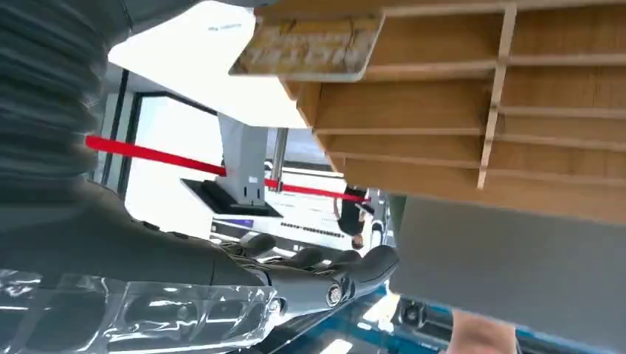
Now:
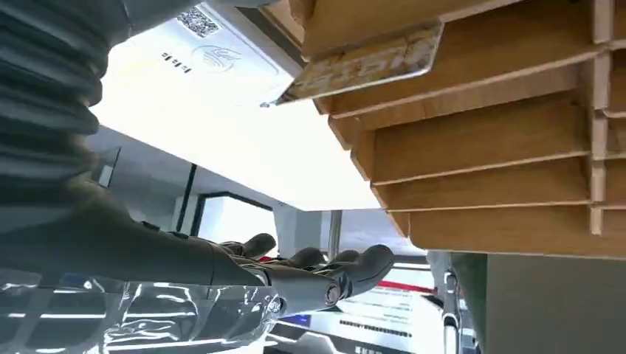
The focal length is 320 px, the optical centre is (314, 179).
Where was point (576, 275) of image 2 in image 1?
[469, 207]
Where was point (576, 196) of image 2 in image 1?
[472, 160]
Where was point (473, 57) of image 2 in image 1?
[409, 42]
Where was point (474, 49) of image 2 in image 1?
[411, 33]
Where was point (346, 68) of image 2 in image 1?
[295, 48]
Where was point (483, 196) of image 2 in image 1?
[405, 151]
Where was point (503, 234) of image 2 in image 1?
[416, 180]
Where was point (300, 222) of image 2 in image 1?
[246, 133]
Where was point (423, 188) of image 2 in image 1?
[358, 137]
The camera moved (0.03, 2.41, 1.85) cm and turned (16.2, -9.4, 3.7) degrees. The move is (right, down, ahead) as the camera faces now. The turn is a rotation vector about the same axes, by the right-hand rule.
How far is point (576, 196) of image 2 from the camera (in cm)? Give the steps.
In image 1: (472, 160)
Lens distortion: small
Without the rotation = (472, 160) rotated by (-16.2, 9.4, -3.7) degrees = (549, 241)
Parallax in y = 241 - 196 = 45 px
Pixels from centre = 241 - 179 = 62 px
Depth = (focal length * move down - pixels from centre * move ahead) / parallax = (320 * 2.41 - 62 * 1.85) / 45 = (771.2 - 114.7) / 45 = 656.5 / 45 = 14.6 cm
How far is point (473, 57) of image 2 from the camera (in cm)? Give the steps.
In image 1: (409, 42)
Lens distortion: small
Without the rotation = (409, 42) rotated by (-16.2, 9.4, -3.7) degrees = (453, 128)
Parallax in y = 128 - 57 = 71 px
Pixels from centre = 128 - 179 = -51 px
Depth = (focal length * move down - pixels from centre * move ahead) / parallax = (320 * 2.41 - (-51) * 1.85) / 71 = (771.2 - (-94.35)) / 71 = 865.55 / 71 = 12.2 cm
